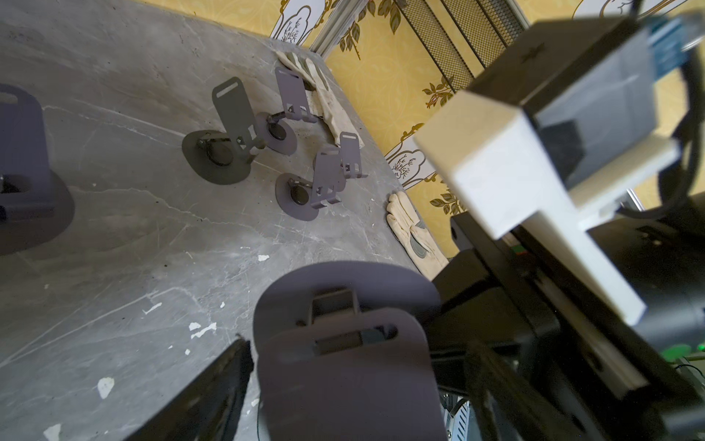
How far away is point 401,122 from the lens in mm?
725

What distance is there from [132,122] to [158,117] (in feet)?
0.095

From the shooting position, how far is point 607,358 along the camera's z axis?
80mm

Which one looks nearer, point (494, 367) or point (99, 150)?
point (494, 367)

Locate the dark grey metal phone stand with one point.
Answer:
(343, 355)

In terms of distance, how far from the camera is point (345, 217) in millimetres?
476

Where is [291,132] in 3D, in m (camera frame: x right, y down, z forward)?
(-0.120, -0.146, 0.472)

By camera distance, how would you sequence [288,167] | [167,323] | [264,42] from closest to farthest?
[167,323], [288,167], [264,42]

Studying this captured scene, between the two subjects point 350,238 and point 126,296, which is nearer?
point 126,296

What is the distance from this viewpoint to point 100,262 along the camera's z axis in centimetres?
21.5

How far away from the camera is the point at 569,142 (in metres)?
0.057

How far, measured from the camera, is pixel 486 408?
0.263ft

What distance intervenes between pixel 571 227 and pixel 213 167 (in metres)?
0.365

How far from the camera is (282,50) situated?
603 millimetres

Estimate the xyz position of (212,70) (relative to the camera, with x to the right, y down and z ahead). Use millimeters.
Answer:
(-234, -221, 405)

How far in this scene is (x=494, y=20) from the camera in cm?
50.5

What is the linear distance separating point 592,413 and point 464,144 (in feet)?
0.320

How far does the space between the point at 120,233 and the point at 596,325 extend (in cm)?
34.0
